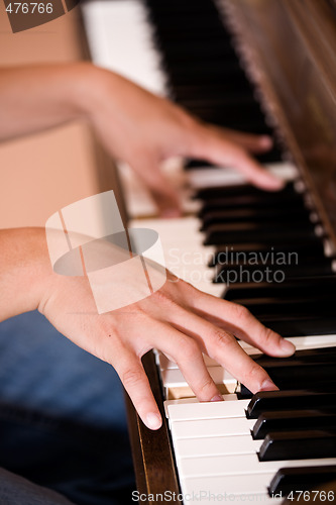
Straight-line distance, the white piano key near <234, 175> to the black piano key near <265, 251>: 4 in.
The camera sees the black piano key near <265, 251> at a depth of 24 in.
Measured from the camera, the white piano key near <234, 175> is 28 in away.
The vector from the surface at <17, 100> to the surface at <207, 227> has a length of 7 in.
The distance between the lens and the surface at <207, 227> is 25 in.
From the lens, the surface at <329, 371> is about 20 in away.
